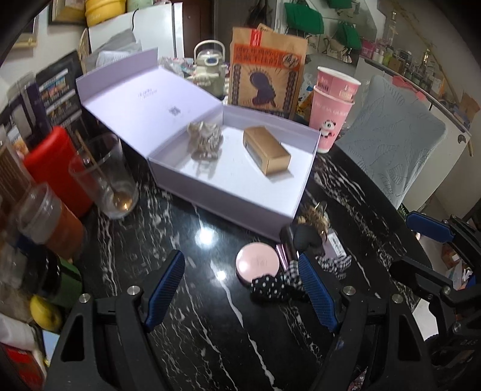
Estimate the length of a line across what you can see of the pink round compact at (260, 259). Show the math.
Physical size ≈ 5.0 cm
Endpoints: (236, 268), (277, 254)
Size in the image = √((277 − 236)² + (268 − 254)²) = 43 px
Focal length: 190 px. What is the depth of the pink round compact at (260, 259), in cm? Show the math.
Depth = focal length × physical size / size in the image = 190 × 5.0 / 43 = 22.1 cm
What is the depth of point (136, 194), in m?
0.264
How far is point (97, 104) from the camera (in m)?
0.234
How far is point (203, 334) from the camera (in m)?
0.165
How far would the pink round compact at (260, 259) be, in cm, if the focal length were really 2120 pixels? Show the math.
Depth = focal length × physical size / size in the image = 2120 × 5.0 / 43 = 246.5 cm
